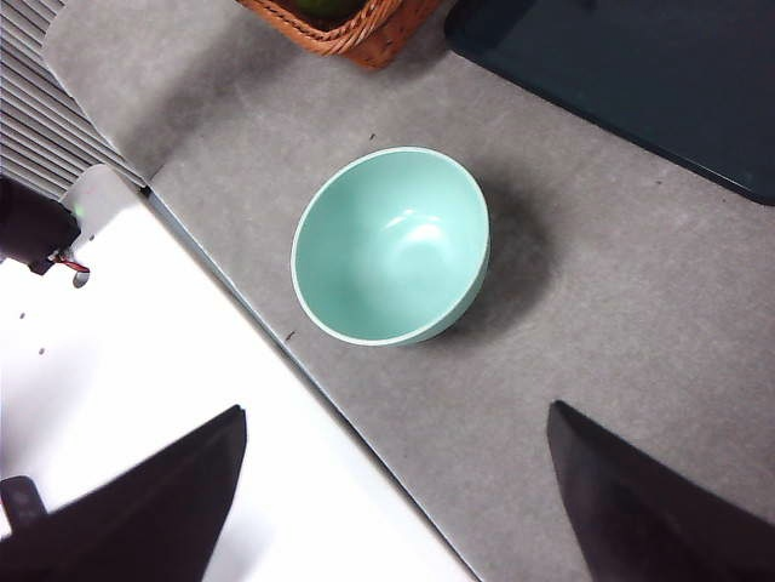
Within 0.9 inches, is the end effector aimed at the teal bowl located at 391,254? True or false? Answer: False
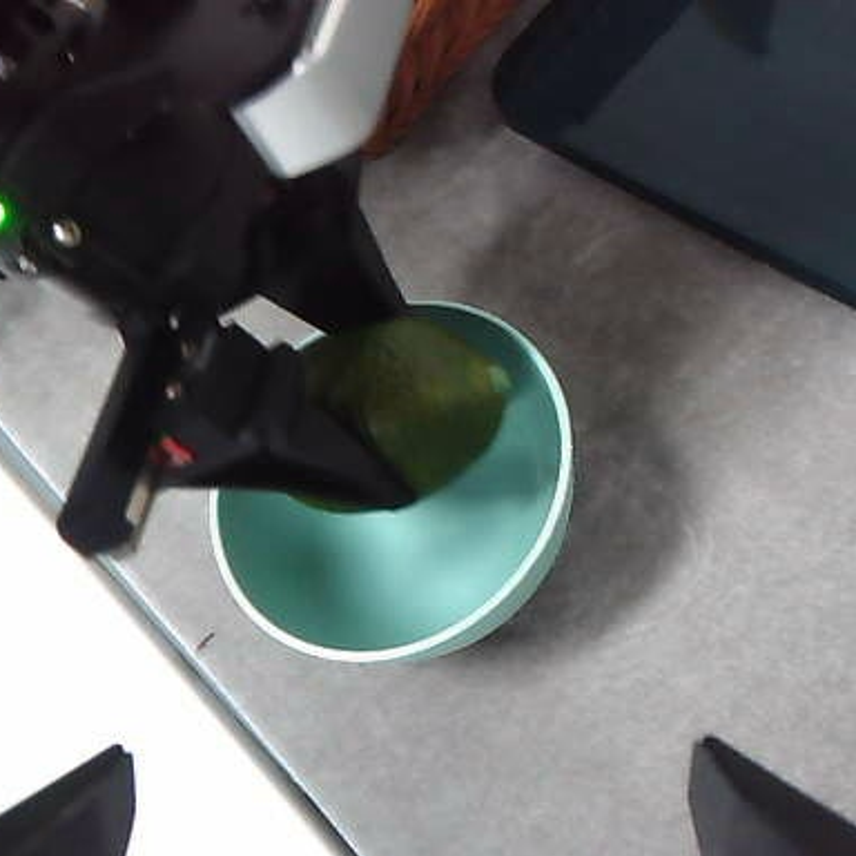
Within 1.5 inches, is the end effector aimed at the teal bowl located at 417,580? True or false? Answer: False
